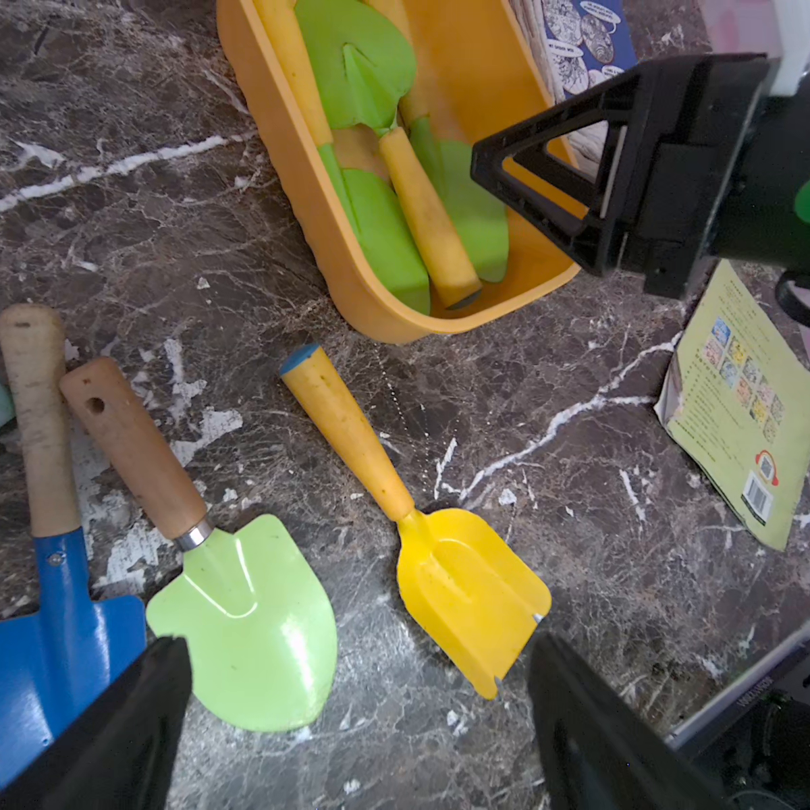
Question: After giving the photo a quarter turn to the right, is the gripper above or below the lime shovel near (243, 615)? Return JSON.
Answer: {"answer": "below"}

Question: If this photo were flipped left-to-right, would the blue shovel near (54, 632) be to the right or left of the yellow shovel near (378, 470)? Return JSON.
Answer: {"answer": "right"}

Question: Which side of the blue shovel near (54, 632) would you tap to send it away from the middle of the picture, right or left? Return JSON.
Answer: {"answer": "right"}

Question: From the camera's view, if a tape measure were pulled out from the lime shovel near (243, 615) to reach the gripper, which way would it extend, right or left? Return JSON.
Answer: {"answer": "right"}

